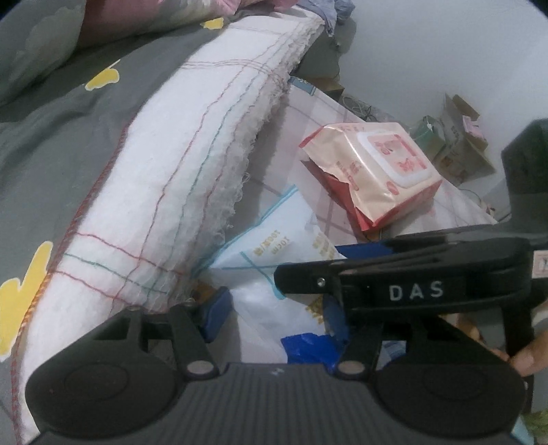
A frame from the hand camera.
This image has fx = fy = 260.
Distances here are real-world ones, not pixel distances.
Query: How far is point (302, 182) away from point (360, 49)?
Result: 61.0 inches
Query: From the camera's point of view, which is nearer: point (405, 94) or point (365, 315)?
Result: point (365, 315)
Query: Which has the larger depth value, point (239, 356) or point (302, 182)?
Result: point (302, 182)
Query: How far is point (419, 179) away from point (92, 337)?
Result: 12.0 inches
